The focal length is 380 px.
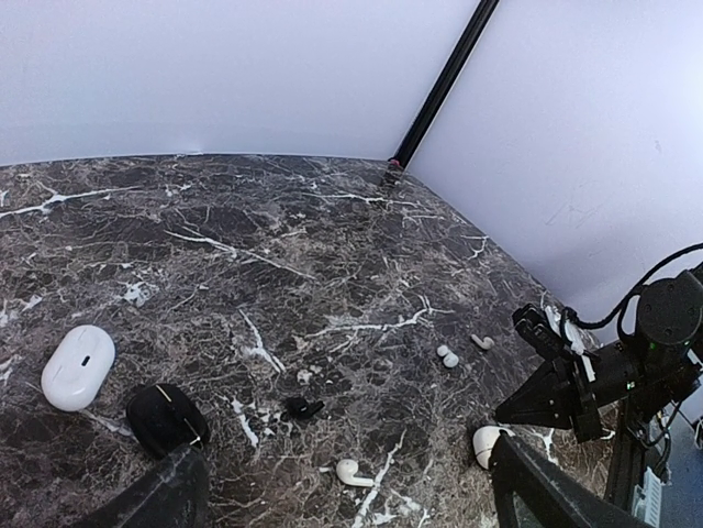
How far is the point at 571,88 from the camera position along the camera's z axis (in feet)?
2.145

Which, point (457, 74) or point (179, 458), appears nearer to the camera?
point (179, 458)

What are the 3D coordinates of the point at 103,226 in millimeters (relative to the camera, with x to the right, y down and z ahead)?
(-238, -40, 324)

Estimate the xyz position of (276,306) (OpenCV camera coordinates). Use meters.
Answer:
(-0.063, 0.038, 0.352)

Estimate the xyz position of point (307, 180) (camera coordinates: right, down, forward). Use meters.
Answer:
(-0.057, -0.136, 0.596)

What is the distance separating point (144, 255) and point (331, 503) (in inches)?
10.49

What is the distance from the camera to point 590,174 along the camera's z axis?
66.8 cm

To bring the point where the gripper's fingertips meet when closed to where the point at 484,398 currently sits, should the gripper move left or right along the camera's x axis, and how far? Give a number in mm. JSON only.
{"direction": "right", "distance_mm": 152}

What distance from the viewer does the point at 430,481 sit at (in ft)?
0.874

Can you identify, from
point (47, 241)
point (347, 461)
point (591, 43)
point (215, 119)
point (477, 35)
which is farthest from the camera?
point (477, 35)

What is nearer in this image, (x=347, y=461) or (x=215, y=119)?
(x=347, y=461)

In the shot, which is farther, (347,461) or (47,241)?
(47,241)

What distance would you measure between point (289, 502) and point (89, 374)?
153 millimetres

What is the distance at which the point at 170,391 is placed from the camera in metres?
0.217

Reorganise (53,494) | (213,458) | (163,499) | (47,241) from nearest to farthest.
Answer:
1. (163,499)
2. (53,494)
3. (213,458)
4. (47,241)

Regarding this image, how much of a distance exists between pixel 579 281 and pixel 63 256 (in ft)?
2.933

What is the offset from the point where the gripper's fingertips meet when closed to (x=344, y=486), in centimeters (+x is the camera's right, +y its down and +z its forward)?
(-0.1, 10.3, 14.5)

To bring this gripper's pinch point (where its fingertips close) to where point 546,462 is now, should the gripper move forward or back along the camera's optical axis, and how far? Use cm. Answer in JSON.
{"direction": "back", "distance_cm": 2.0}

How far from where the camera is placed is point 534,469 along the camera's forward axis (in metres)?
0.071

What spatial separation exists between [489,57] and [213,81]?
2.141ft

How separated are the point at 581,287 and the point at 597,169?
25.9 cm

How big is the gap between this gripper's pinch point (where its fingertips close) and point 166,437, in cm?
15.4

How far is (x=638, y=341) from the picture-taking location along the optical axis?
0.796 feet

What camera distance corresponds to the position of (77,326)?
235mm

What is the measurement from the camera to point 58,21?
27.4 cm

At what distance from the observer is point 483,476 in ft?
0.943

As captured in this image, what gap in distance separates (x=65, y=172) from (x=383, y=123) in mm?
670
